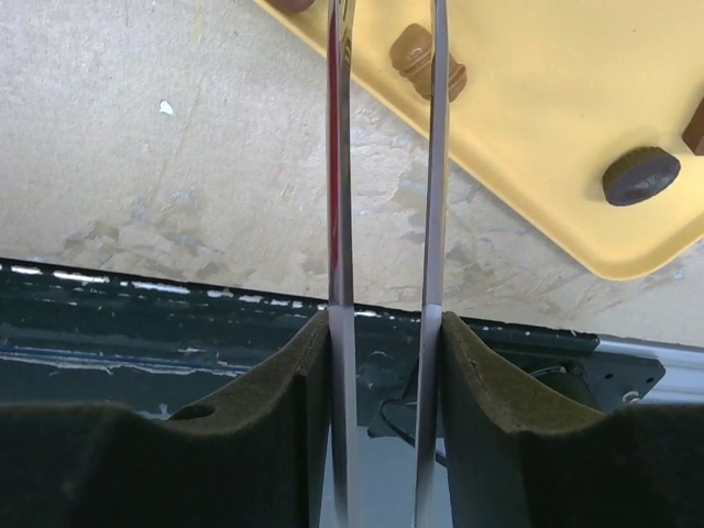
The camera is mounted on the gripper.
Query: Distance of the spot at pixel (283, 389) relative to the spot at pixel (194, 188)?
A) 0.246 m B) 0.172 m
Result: B) 0.172 m
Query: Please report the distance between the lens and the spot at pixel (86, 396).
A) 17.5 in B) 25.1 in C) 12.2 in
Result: C) 12.2 in
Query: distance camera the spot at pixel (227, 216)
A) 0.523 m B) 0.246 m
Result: B) 0.246 m
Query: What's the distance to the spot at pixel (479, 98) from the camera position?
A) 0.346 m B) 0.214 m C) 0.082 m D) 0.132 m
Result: B) 0.214 m
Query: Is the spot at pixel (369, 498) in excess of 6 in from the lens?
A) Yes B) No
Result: A) Yes
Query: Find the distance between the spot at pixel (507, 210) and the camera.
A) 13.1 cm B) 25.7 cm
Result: B) 25.7 cm
